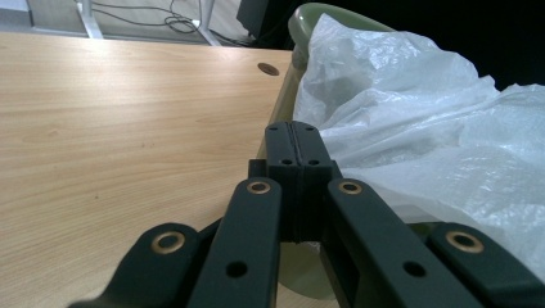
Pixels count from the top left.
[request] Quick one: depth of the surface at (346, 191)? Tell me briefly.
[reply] Around 7.6 centimetres.
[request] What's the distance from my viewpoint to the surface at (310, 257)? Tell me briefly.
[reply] 22.2 centimetres, roughly.
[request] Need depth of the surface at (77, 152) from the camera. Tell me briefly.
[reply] Looks like 27.5 centimetres.
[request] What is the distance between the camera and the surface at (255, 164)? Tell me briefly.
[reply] About 10.4 centimetres from the camera.
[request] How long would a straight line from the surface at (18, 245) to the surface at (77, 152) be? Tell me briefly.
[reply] Just about 10.1 centimetres.
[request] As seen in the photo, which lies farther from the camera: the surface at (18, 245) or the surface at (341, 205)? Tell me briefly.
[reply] The surface at (18, 245), I'd say.
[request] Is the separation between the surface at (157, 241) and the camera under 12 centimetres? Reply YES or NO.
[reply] YES
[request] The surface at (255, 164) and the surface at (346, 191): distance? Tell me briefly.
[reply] About 3.9 centimetres apart.
